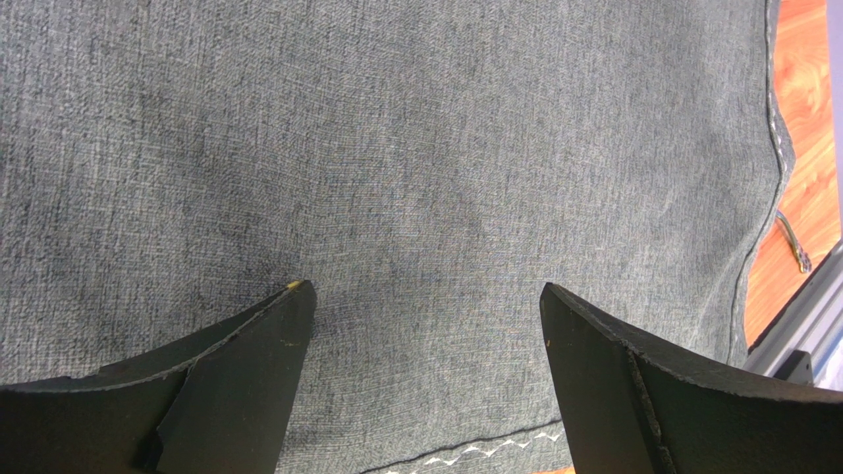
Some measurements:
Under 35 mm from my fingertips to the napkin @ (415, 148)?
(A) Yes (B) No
(B) No
